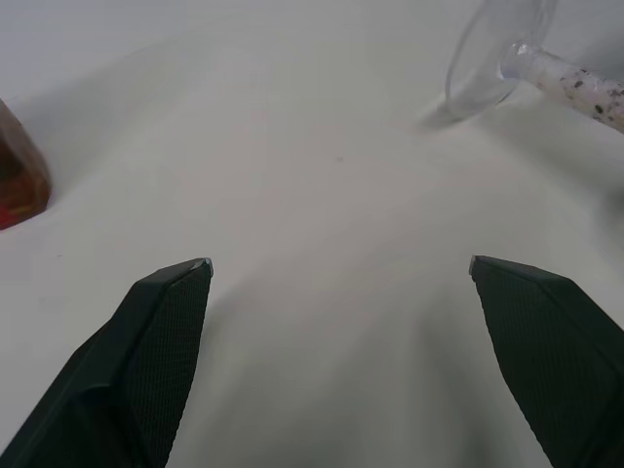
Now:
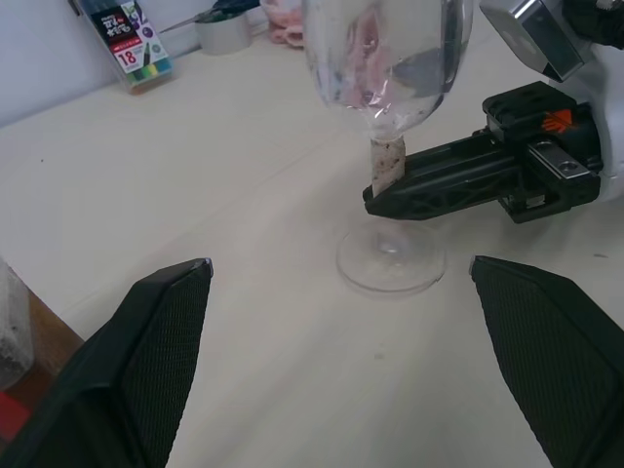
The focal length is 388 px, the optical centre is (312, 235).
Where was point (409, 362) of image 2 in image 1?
[357, 153]
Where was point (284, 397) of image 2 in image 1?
[222, 173]
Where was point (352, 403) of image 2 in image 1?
[293, 180]
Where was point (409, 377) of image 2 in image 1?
[354, 165]
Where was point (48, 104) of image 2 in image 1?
out of view
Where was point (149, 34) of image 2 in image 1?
out of view
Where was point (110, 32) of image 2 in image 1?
out of view
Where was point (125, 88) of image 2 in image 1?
out of view
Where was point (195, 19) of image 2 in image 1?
out of view
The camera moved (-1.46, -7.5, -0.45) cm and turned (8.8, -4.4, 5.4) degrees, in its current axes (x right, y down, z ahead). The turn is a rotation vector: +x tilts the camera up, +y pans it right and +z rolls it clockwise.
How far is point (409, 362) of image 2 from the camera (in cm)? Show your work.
In image 1: (357, 153)
Lens distortion: small
With the camera's turn undone = (357, 153) rotated by (-8.8, 4.4, -5.4) degrees = (381, 208)
Disparity in y = 208 - 362 = -154 px
Pixels from centre = 208 - 235 = -27 px
Depth = (focal length * move down - pixels from centre * move ahead) / disparity = (388 * (-7.5) - (-27) * (-0.45)) / (-154) = (-2910 - 12.15) / (-154) = -2922.15 / (-154) = 19.0 cm
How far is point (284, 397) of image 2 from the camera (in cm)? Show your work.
In image 1: (222, 173)
Lens distortion: small
With the camera's turn undone = (222, 173) rotated by (-8.8, 4.4, -5.4) degrees = (251, 241)
Disparity in y = 241 - 397 = -156 px
Pixels from centre = 241 - 235 = 6 px
Depth = (focal length * move down - pixels from centre * move ahead) / disparity = (388 * (-7.5) - 6 * (-0.45)) / (-156) = (-2910 - (-2.7)) / (-156) = -2907.3 / (-156) = 18.6 cm
